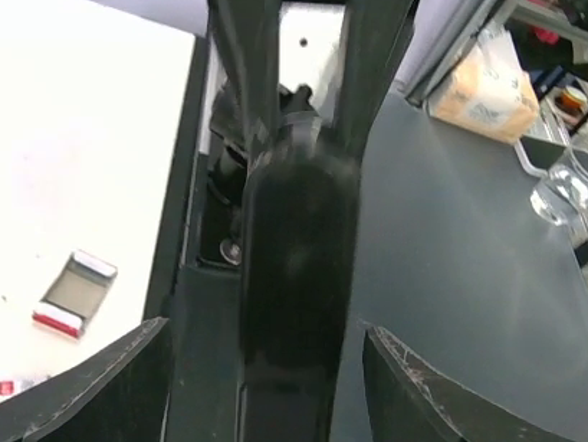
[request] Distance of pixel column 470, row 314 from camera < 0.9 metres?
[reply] yes
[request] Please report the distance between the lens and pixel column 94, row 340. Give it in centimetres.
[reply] around 43.9 centimetres
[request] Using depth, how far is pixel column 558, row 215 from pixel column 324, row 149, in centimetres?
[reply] around 72.9 centimetres
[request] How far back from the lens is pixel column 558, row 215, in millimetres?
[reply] around 772 millimetres
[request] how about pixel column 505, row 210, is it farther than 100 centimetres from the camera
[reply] no
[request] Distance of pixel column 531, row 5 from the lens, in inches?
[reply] around 48.1 inches
